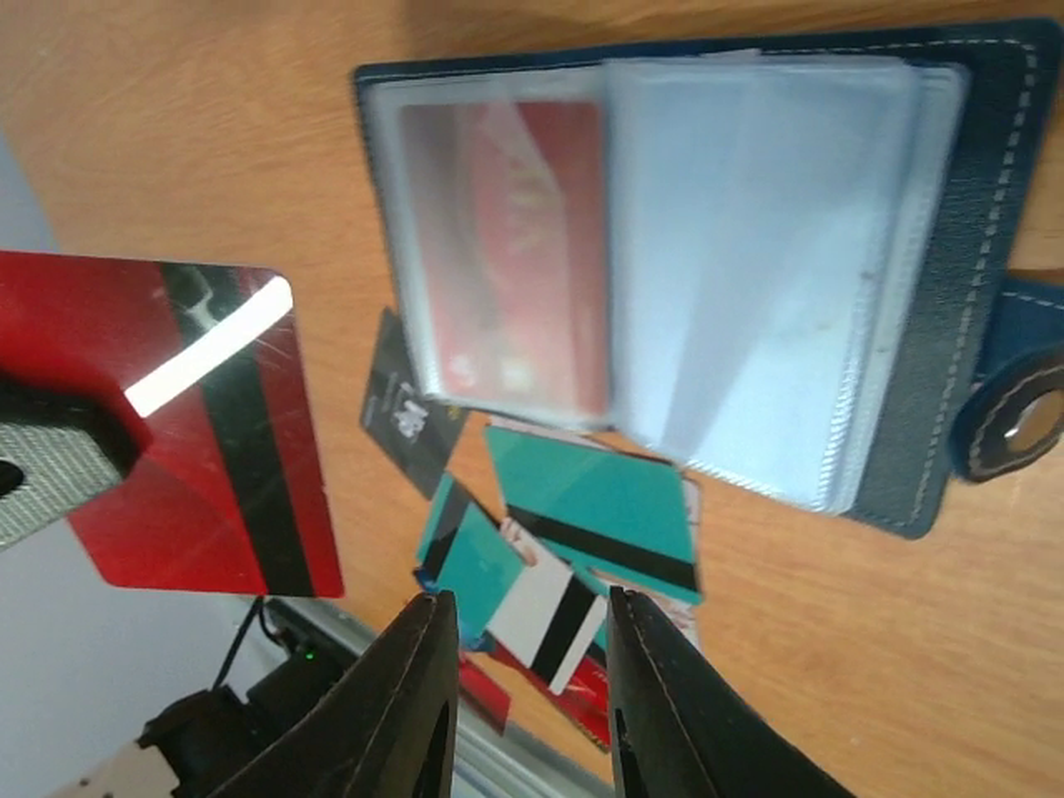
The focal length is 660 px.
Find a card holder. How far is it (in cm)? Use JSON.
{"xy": [862, 453], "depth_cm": 14.1}
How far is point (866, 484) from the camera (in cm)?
14.5
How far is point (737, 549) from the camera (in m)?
0.190
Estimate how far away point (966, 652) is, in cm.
15.4
